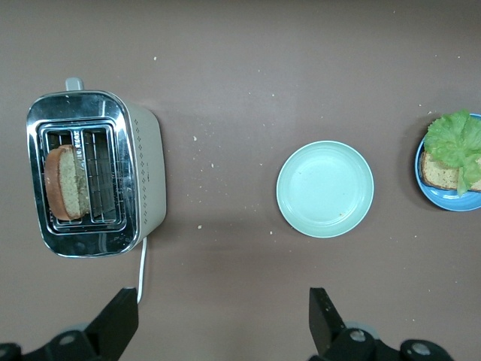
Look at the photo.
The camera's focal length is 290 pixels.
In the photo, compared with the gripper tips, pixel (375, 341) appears lower.
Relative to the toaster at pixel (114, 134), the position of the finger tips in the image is lower.
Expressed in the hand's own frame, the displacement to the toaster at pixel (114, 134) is 174 mm to the left, 109 mm up and 261 mm forward.
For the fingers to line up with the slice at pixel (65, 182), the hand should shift 229 mm to the left.
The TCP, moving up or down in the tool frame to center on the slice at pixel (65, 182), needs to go 44 mm up.
